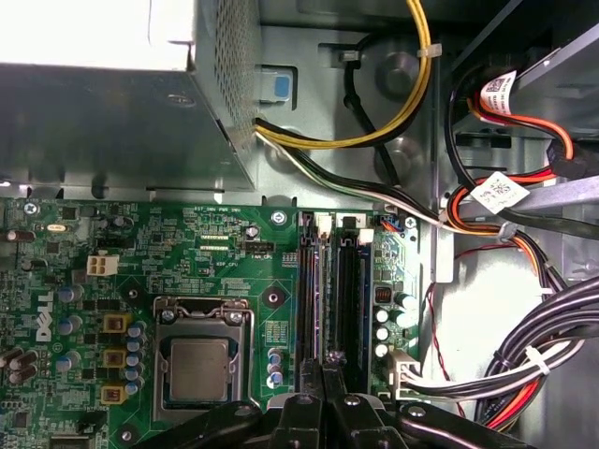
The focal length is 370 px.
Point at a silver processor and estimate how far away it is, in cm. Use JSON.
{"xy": [198, 367], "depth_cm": 19.3}
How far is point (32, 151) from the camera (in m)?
0.124
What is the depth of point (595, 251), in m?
0.162
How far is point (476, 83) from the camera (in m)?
0.163
